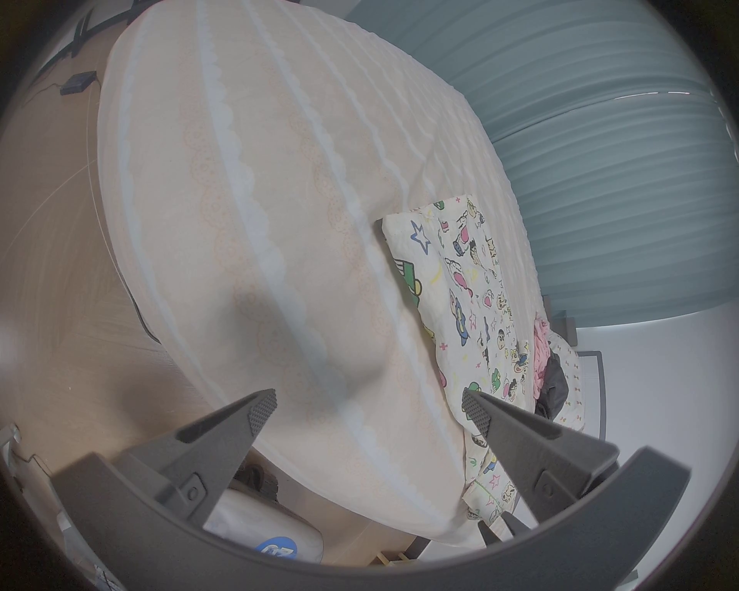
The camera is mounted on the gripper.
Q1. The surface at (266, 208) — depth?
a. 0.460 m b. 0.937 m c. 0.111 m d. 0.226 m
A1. c.

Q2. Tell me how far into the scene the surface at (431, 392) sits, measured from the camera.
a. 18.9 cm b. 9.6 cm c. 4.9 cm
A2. a.

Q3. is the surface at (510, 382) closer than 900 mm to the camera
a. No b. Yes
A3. b.

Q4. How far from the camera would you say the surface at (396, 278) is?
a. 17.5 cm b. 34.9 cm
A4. a.

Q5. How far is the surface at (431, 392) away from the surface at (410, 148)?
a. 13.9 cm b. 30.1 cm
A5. b.

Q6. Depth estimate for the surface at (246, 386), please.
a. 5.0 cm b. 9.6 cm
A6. b.

